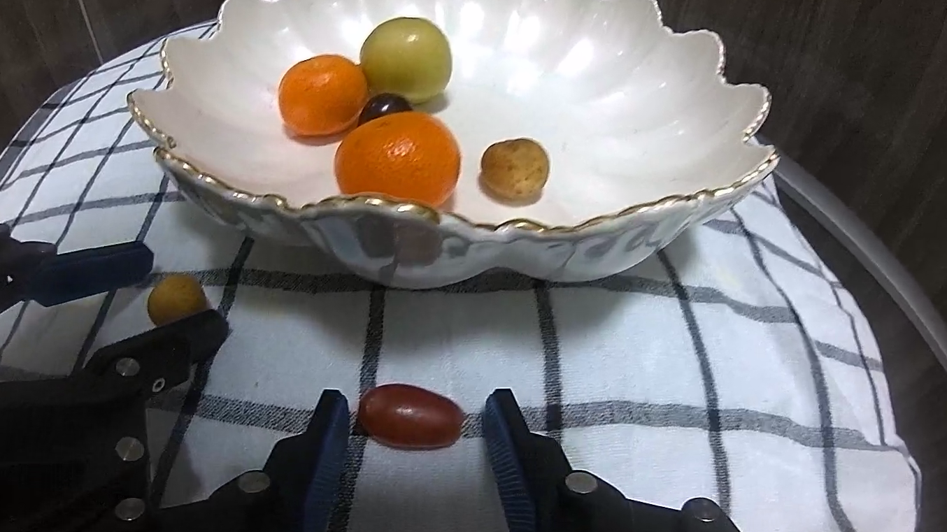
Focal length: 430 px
<question>Suppose the white scalloped bowl near (641, 126) gets nudged to the left in the picture; would it end up more centred?</question>
<answer>yes</answer>
<question>Suppose you skip the red oval fruit near (403, 416) except when it is nearer the camera than the green fruit near (403, 56). Do you skip the red oval fruit near (403, 416)?</question>
<answer>no</answer>
<question>Would the white scalloped bowl near (641, 126) sit on the left once the photo is rotated through 180 degrees?</question>
<answer>yes</answer>
